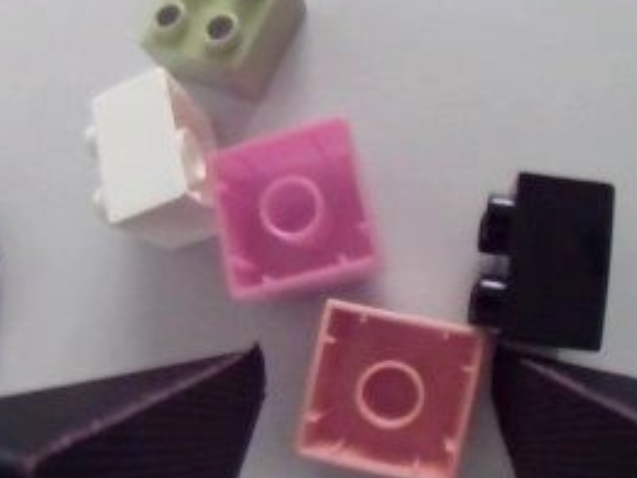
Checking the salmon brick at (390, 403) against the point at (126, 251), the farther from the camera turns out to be the point at (126, 251).
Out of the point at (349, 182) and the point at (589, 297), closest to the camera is the point at (589, 297).
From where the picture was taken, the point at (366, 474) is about 12.1 centimeters away.
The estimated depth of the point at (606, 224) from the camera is 9.2 centimeters.
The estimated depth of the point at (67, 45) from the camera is 16.1 centimeters.
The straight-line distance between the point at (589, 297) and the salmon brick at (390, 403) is 4.3 centimeters.
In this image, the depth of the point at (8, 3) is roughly 17.3 centimeters.
